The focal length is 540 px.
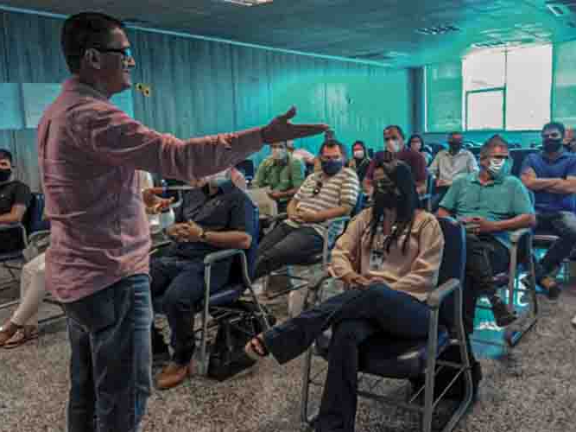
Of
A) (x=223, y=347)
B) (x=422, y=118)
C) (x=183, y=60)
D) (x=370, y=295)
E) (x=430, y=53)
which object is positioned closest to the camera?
(x=370, y=295)

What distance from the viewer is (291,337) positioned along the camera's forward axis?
203 cm

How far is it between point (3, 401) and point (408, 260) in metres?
2.05

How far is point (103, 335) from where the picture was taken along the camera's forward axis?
1.38 m

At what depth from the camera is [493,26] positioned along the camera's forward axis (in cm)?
756

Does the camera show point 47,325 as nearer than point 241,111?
Yes

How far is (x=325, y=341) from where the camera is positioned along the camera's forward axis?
82.0 inches

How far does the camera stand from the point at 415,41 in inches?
342

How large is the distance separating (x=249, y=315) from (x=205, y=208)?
0.64m

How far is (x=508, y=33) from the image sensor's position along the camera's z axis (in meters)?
8.20

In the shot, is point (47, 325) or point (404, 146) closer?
point (47, 325)

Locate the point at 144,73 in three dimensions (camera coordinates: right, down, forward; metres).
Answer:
(-1.82, -1.81, 6.85)

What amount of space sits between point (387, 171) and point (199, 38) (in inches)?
229

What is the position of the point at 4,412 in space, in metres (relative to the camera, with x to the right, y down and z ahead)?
(-1.31, 0.91, 2.52)

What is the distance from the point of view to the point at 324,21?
6794 millimetres

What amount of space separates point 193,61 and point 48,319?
4.72m

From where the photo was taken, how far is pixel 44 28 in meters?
5.92

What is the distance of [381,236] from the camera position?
7.91ft

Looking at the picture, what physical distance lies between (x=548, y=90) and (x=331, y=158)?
26.0ft

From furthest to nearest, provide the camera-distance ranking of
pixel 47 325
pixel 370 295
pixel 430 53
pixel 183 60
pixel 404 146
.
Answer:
pixel 430 53 > pixel 183 60 > pixel 404 146 > pixel 47 325 > pixel 370 295

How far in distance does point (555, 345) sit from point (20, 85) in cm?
562

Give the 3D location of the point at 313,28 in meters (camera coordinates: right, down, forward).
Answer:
(0.34, -2.55, 7.29)

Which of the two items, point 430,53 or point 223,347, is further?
point 430,53
